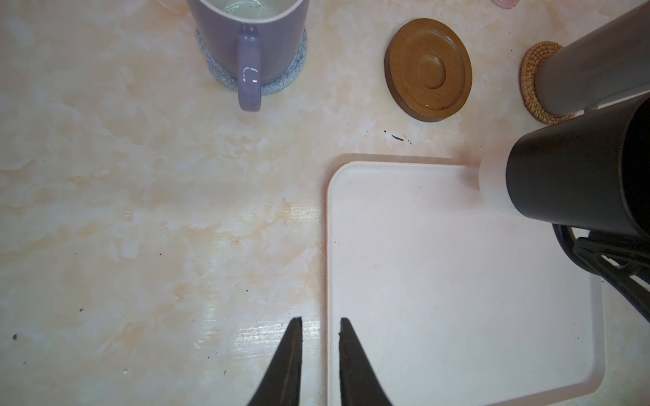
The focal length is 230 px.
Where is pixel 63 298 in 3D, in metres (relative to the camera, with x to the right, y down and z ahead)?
(-0.210, 0.076, 0.185)

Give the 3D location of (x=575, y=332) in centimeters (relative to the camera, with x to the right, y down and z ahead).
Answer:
(34.1, 16.6, 30.3)

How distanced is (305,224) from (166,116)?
158mm

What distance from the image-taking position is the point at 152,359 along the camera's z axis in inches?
7.77

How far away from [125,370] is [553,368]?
481 millimetres

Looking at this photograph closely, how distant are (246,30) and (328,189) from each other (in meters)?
0.135

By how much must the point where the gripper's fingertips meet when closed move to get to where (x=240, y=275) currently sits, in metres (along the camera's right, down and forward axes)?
(-0.075, 0.017, 0.122)

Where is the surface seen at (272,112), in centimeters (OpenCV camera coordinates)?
(-4.9, -8.1, 22.9)

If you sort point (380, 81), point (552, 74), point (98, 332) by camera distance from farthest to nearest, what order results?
point (552, 74)
point (380, 81)
point (98, 332)

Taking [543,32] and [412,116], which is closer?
[412,116]

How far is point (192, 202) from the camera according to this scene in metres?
0.210

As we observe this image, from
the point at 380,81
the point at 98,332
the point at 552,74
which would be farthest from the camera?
the point at 552,74

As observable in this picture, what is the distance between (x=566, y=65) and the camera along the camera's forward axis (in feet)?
0.892

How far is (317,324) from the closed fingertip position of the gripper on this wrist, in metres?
0.152

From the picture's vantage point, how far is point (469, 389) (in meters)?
0.263

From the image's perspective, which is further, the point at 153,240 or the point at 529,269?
the point at 529,269

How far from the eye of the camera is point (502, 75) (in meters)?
0.297

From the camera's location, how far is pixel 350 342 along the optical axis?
0.076 metres

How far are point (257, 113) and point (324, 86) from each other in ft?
0.252

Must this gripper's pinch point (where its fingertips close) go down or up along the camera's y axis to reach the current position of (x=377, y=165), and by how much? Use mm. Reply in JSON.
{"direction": "up", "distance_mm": 84}

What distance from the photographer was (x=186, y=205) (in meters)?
0.208

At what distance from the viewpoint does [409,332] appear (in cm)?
25.0

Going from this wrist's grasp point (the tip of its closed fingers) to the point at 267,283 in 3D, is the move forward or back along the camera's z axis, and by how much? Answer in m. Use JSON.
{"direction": "forward", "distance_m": 0.127}

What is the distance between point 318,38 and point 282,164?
0.134m

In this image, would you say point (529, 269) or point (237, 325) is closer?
point (237, 325)

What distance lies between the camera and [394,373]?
0.244 metres

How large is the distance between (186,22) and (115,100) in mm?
94
